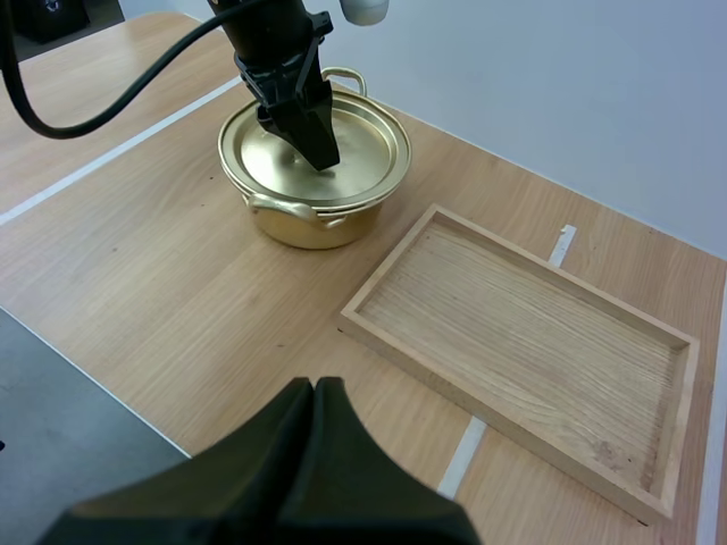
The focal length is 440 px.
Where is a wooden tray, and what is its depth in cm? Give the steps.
Pixel: (584, 379)
Endpoints: (390, 254), (683, 439)
Apparent size = √((683 − 390)² + (439 − 254)²) = 347 px
Physical size ≈ 25.8 cm
Depth = focal length × physical size / apparent size = 440 × 25.8 / 347 = 32.7 cm
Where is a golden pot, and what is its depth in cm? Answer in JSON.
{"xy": [309, 209], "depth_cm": 32.8}
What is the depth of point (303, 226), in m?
0.369
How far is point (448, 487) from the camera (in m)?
0.300
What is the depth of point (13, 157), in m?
0.443
